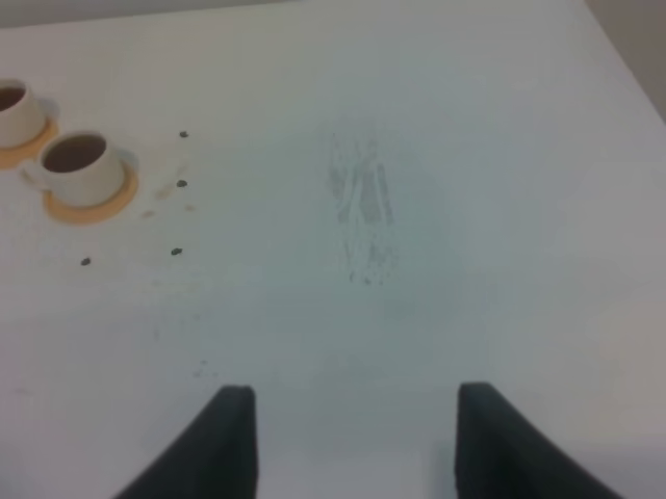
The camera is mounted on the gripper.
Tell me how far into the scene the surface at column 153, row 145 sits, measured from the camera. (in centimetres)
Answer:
55.1 centimetres
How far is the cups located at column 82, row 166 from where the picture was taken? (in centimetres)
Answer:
50.5 centimetres
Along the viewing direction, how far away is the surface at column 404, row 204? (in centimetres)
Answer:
49.6 centimetres
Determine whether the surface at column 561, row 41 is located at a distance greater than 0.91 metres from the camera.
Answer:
no
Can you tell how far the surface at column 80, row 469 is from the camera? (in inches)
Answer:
3.4 inches
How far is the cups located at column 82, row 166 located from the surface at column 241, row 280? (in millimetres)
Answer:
167 millimetres
